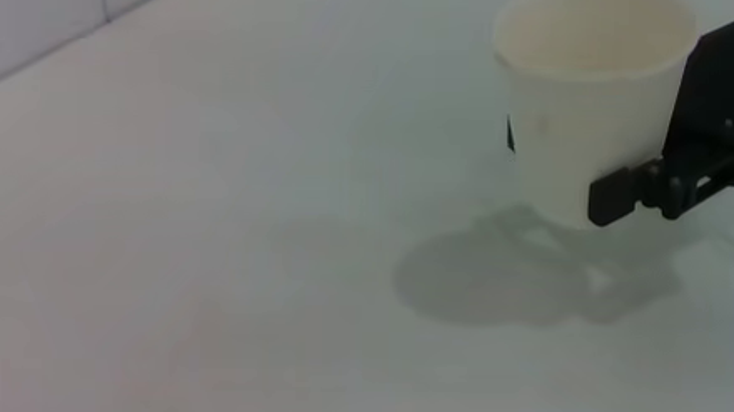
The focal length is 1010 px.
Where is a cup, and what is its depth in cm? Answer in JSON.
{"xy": [594, 90], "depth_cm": 36.8}
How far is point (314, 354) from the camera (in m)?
0.41
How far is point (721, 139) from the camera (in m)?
0.42
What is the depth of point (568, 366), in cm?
41.9
